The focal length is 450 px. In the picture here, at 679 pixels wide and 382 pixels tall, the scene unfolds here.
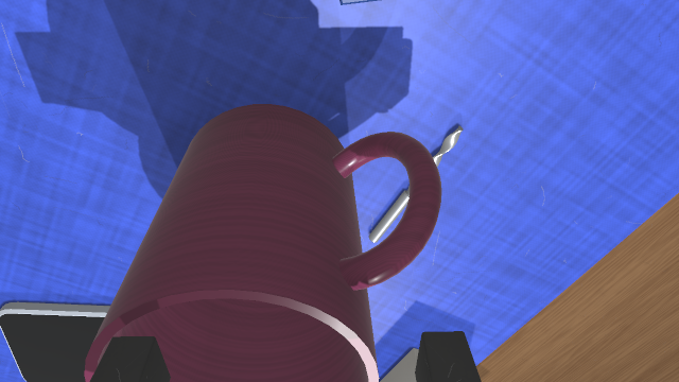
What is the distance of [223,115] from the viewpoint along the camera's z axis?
199mm

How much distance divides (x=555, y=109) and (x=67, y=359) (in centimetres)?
30.8

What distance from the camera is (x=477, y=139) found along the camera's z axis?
0.707ft

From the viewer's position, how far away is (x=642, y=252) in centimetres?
153.0

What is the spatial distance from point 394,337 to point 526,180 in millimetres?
133

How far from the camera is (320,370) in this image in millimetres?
169

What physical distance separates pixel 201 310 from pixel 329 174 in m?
0.080

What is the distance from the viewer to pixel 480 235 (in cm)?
24.8

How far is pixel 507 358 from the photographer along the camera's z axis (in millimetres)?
1820

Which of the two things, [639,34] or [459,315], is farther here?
[459,315]

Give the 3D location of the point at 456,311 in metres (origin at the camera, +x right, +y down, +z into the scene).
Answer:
(0.073, 0.075, 0.282)

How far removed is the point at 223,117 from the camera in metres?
0.197

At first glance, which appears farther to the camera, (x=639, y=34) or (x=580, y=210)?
(x=580, y=210)

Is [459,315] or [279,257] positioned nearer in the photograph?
[279,257]

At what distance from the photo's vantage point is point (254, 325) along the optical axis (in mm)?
197

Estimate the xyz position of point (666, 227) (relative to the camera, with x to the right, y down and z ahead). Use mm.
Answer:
(1064, 119, 1475)

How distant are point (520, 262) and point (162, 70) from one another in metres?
0.213
